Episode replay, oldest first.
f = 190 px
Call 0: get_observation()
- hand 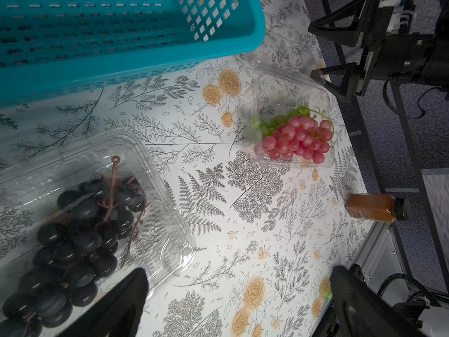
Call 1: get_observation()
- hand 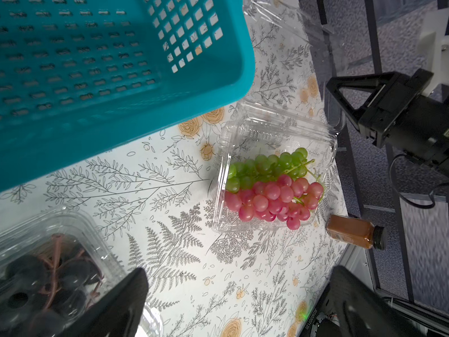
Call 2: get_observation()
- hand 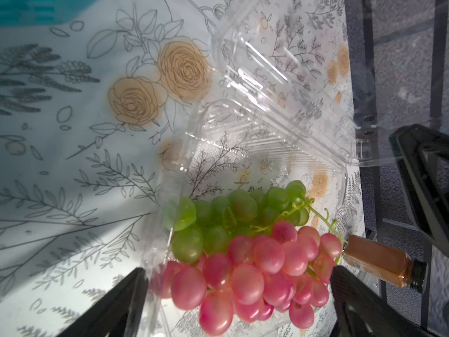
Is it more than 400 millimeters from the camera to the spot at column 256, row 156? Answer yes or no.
No.
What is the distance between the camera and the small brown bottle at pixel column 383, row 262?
282 millimeters.
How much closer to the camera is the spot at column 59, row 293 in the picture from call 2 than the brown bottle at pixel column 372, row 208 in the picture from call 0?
271 millimeters.
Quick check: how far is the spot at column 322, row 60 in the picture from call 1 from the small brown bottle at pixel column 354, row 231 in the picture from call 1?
371 millimeters.
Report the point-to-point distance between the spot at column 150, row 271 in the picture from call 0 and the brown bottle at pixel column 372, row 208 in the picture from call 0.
424 millimeters.
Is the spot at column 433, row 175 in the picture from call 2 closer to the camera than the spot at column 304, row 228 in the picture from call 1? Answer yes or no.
Yes.
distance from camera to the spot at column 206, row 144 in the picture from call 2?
149 millimeters.
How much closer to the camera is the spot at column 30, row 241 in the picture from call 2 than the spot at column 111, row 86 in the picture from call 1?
92 millimeters.
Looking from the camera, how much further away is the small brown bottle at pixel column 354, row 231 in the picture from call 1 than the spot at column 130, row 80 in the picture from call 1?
178 millimeters.
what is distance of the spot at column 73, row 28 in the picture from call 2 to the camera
99 millimeters.
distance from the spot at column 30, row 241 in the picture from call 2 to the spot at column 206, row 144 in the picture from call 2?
107 millimeters.
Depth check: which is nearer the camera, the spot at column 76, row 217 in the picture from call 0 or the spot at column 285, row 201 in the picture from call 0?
The spot at column 76, row 217 in the picture from call 0.
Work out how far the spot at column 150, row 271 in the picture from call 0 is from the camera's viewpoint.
223 millimeters.
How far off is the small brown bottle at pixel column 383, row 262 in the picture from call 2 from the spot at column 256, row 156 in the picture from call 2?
283 millimeters.
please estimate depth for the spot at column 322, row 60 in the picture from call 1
435 millimeters.
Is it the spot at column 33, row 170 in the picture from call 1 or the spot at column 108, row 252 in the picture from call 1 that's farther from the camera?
The spot at column 108, row 252 in the picture from call 1.
